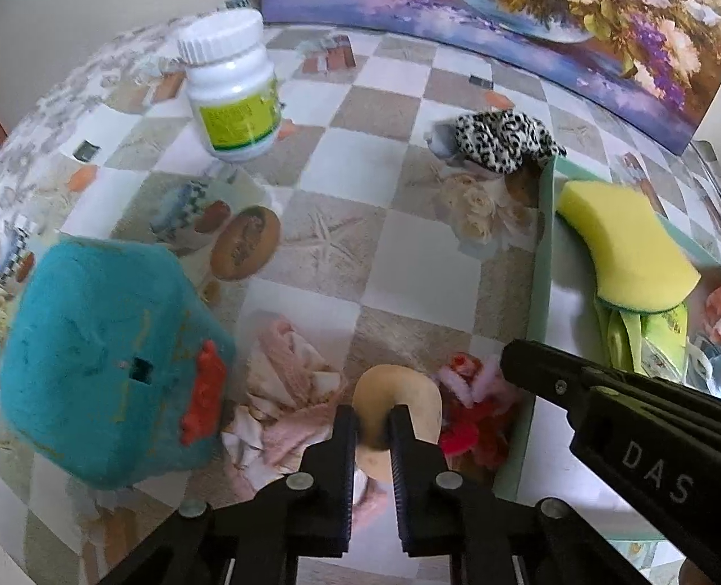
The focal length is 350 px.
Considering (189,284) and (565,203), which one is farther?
(565,203)

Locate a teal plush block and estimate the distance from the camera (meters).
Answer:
[105, 363], 0.077 meters

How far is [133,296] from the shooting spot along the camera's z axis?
0.087 meters

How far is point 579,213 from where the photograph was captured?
0.183m

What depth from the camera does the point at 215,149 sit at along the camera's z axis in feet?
0.686

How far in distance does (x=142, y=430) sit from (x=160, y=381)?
1.5cm

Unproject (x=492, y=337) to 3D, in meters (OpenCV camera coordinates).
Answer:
(0.072, 0.024, 0.177)

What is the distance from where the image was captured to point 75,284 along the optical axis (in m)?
0.084

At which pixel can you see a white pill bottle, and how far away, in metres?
[232, 105], 0.175 metres

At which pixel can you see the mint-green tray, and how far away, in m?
(542, 255), 0.178 m

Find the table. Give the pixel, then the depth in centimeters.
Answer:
(402, 289), 18.6 centimeters

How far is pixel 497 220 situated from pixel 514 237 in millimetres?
16

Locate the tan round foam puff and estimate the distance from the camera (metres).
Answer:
(398, 399), 0.124 metres

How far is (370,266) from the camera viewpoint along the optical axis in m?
0.191

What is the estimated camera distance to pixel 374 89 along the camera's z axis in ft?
0.863

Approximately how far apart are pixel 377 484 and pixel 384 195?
16.5 cm

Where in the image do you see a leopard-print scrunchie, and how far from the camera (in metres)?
(500, 133), 0.209 metres

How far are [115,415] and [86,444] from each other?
1.6 cm

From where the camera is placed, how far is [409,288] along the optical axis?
18.7 centimetres

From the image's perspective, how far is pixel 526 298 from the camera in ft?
0.616

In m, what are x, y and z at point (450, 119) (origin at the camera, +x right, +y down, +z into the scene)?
(0.072, -0.143, 0.250)

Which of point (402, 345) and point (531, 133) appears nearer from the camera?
point (402, 345)

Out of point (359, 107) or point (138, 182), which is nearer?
point (138, 182)
